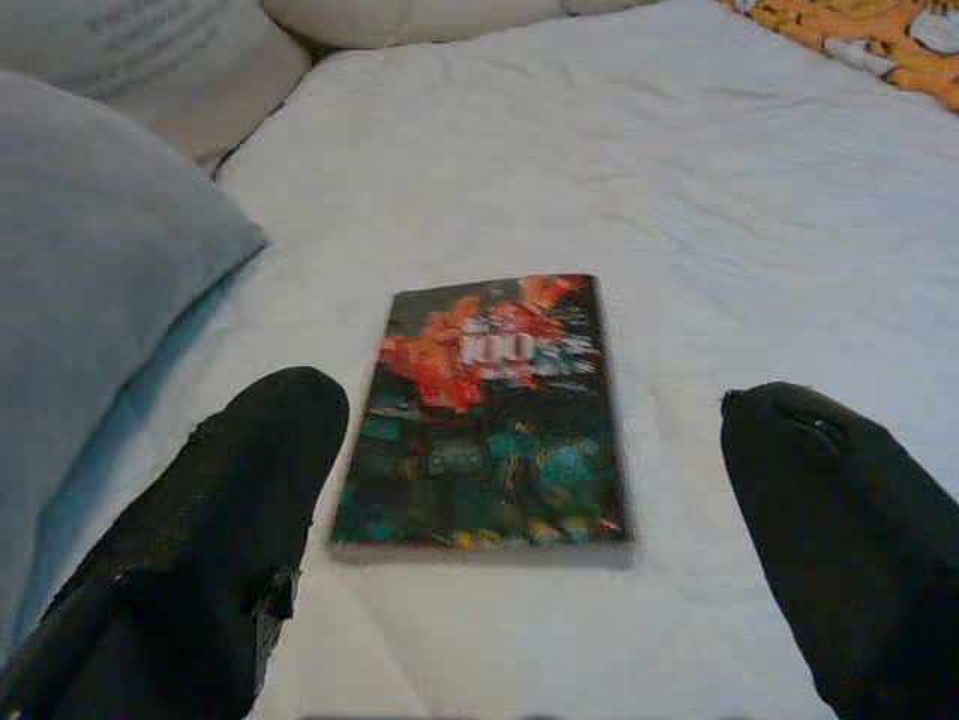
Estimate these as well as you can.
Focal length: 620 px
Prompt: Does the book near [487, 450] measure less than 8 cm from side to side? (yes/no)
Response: No

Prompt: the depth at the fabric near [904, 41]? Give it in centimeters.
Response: 70.5 cm

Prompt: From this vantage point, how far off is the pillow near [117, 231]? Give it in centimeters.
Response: 38.1 cm

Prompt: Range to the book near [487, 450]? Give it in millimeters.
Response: 318 mm

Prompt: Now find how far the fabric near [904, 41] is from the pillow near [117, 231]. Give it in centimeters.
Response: 83.5 cm

